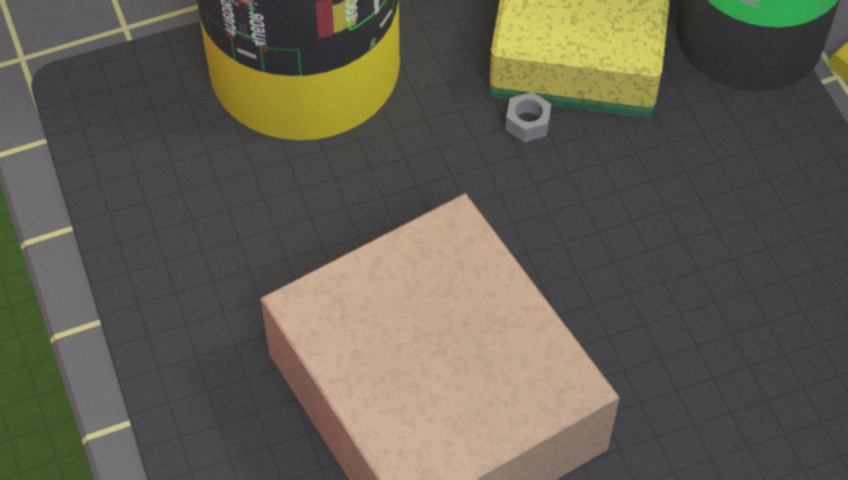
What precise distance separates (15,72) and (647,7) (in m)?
0.251

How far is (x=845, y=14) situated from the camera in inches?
26.56

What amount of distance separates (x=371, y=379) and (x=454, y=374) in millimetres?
27

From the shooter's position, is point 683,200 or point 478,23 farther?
point 478,23

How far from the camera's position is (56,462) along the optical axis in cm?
151.4

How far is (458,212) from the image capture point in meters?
0.572

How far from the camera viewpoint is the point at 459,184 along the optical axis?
628 mm

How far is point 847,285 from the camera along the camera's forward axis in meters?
0.605

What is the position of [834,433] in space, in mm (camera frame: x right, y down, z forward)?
(143, 67, 573)

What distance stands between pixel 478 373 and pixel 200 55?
0.201 meters

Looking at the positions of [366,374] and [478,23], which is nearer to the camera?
[366,374]

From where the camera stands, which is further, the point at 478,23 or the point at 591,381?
the point at 478,23

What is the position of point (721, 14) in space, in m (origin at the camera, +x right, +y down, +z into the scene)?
(0.113, -0.085, 0.624)

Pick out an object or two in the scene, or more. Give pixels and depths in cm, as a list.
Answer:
- nut [528, 106]: 64.3 cm

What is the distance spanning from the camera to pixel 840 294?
603mm

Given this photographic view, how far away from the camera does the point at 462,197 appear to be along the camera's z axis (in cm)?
57.5

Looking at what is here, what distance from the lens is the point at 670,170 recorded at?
2.074 feet

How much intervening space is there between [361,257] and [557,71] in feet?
0.396
